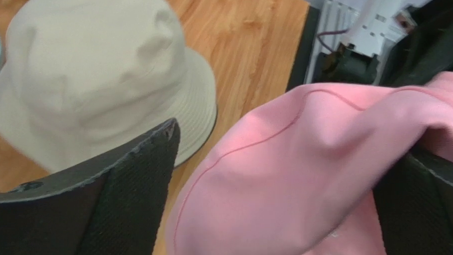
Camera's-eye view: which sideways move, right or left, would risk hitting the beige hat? Left
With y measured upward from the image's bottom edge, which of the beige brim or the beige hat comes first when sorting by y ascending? The beige brim
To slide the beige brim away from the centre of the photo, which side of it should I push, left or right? Right
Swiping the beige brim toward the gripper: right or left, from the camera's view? Right
